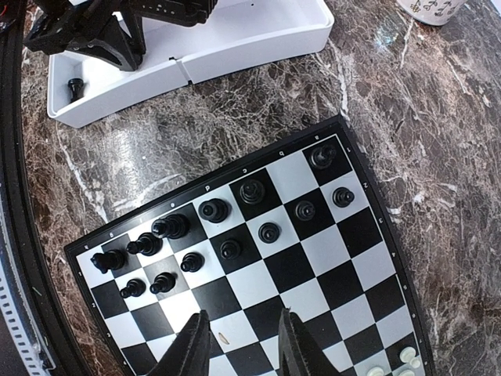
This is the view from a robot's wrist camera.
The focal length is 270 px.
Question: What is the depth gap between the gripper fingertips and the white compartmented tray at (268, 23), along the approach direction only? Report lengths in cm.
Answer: about 21.8 cm

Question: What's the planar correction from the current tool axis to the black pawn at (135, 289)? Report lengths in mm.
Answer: left 89 mm, down 71 mm

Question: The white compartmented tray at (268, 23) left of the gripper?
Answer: no

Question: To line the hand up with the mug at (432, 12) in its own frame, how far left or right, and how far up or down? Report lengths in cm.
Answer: right 20.5 cm, up 17.5 cm

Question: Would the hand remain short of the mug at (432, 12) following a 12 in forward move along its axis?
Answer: no

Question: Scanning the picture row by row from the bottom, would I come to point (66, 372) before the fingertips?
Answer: yes

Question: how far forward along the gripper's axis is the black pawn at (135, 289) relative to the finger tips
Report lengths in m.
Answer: about 0.079 m

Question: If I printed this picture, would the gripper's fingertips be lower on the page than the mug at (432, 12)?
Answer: yes

